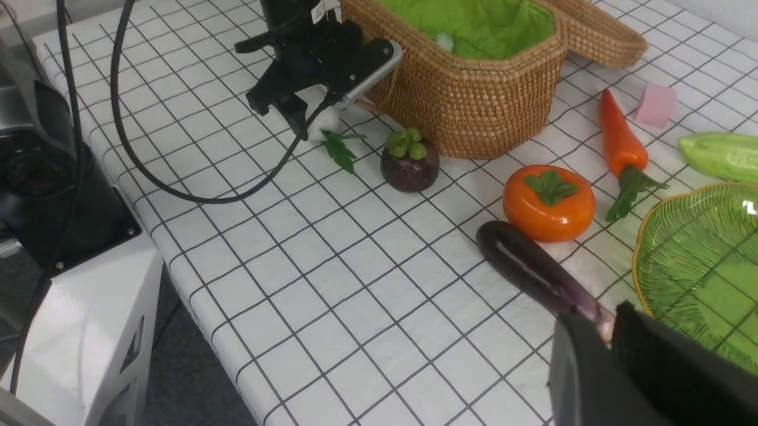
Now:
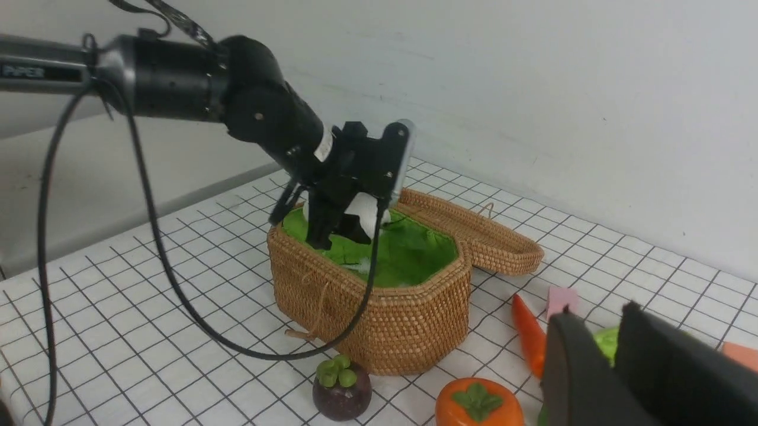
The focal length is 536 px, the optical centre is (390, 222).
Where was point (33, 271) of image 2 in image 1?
[99, 17]
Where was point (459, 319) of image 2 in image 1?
[541, 107]
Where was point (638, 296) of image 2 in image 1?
[743, 106]
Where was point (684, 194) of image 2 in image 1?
out of view
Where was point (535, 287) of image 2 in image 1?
[629, 85]
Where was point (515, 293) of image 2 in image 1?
[606, 89]
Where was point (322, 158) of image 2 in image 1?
out of view
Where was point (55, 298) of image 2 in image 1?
[123, 46]
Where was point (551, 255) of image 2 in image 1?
[652, 53]
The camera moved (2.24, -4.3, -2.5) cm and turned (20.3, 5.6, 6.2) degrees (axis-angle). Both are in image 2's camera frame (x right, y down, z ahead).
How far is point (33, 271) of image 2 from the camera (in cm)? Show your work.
Same point in image 1: (99, 17)
Lens distortion: small
Corrected for the turn = (99, 17) rotated by (-20.3, -5.6, -6.2) degrees = (36, 245)
Parallax in y = 245 − 271 = -26 px
Pixels from centre = 245 − 222 = 23 px
Depth = (focal length × move down − pixels from centre × move ahead) ÷ parallax = (536 × (-4.3) − 23 × (-2.5)) ÷ (-26) = (-2304.8 − (-57.5)) ÷ (-26) = -2247.3 ÷ (-26) = 86.4 cm
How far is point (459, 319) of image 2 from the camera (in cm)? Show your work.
Same point in image 1: (541, 107)
Lens distortion: small
Corrected for the turn = (541, 107) rotated by (-20.3, -5.6, -6.2) degrees = (481, 287)
Parallax in y = 287 − 319 = -32 px
Pixels from centre = 287 − 222 = 65 px
Depth = (focal length × move down − pixels from centre × move ahead) ÷ parallax = (536 × (-4.3) − 65 × (-2.5)) ÷ (-32) = (-2304.8 − (-162.5)) ÷ (-32) = -2142.3 ÷ (-32) = 66.9 cm
